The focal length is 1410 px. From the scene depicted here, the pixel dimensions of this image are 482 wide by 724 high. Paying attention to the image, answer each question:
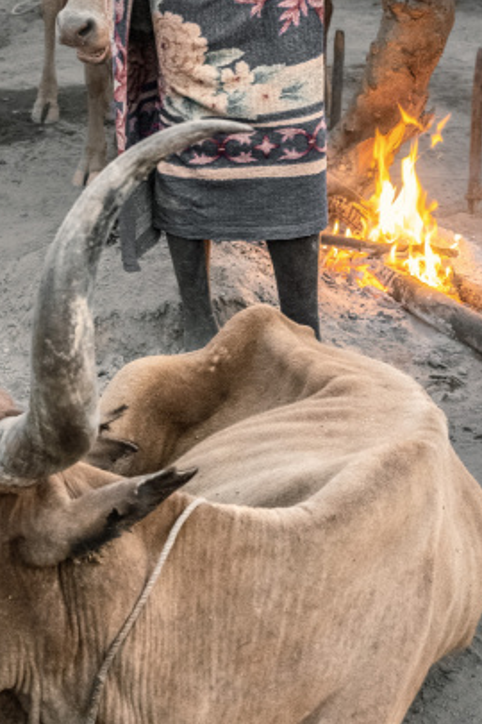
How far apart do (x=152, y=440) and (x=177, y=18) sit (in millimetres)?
1027

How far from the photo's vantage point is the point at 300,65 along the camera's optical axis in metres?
3.50

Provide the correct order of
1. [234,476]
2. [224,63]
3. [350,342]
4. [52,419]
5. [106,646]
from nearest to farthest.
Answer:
[52,419], [106,646], [234,476], [224,63], [350,342]

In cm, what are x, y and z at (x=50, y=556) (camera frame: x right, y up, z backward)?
(-28, -28, -210)

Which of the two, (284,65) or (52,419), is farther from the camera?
(284,65)

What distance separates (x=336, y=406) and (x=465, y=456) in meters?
1.23

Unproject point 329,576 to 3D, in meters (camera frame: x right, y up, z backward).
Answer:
(0.14, -0.34, -2.33)

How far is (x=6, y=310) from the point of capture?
4.74m

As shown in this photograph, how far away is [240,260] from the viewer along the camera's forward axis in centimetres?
471

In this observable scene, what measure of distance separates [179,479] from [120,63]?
1.84 meters

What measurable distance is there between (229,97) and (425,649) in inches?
58.0

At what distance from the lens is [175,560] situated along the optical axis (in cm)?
225

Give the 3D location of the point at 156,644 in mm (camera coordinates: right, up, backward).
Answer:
(-132, -430, -2255)

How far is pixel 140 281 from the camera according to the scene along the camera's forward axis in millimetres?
4657

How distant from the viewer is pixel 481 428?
4134mm

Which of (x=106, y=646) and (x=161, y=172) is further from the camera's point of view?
(x=161, y=172)

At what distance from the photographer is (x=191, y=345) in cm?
397

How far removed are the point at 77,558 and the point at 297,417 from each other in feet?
2.71

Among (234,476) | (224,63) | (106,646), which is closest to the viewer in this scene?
(106,646)

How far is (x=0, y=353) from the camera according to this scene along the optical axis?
14.6 ft

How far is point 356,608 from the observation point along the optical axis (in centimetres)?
235

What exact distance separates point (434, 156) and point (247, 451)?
13.2ft

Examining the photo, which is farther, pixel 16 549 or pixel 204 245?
pixel 204 245
